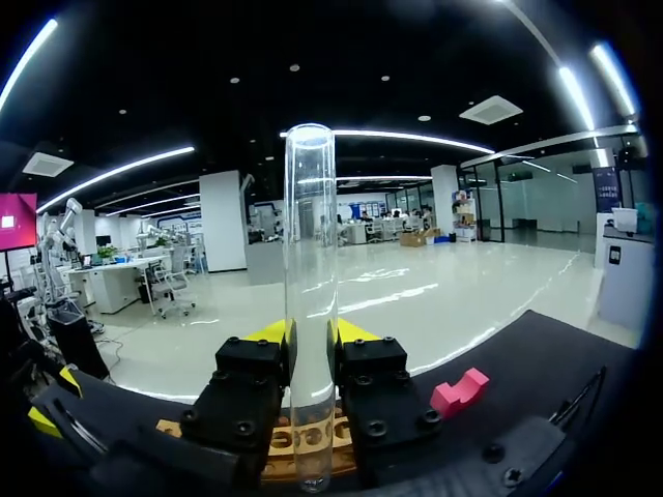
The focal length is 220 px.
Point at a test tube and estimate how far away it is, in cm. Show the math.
Pixel: (309, 232)
Endpoints: (286, 308), (336, 308)
Apparent size = 336 - 286 = 50 px
Real size ≈ 2.0 cm
Distance = focal length * real size / apparent size = 220 * 2.0 / 50 = 8.8 cm
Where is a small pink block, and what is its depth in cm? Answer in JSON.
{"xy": [450, 399], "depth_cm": 18.4}
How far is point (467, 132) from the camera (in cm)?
345.1
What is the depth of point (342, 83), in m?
2.52
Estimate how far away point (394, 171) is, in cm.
534.0
